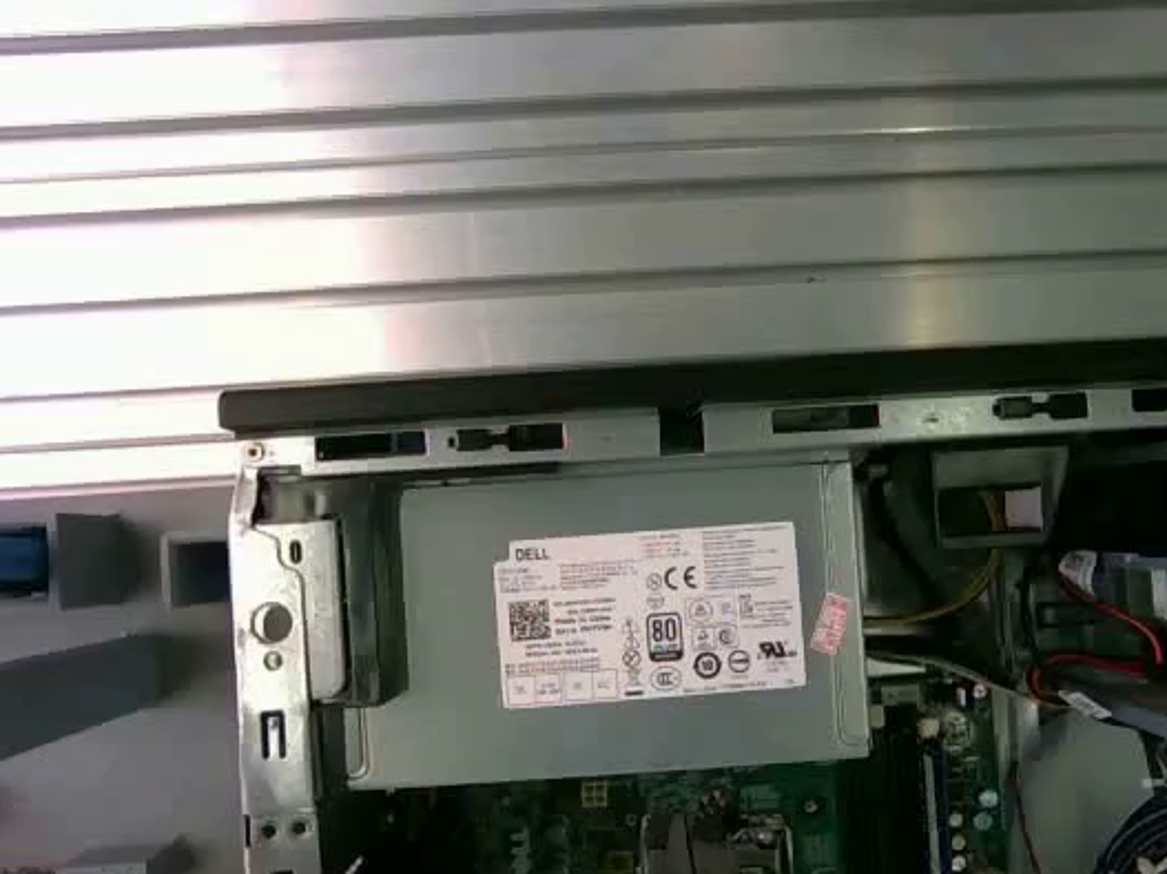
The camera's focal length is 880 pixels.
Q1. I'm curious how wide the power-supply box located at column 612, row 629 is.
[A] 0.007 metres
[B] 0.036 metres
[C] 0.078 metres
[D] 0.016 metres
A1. C

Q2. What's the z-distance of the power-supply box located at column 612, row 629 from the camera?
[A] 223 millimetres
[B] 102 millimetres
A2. A

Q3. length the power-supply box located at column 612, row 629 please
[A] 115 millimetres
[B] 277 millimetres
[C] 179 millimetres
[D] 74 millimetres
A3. A

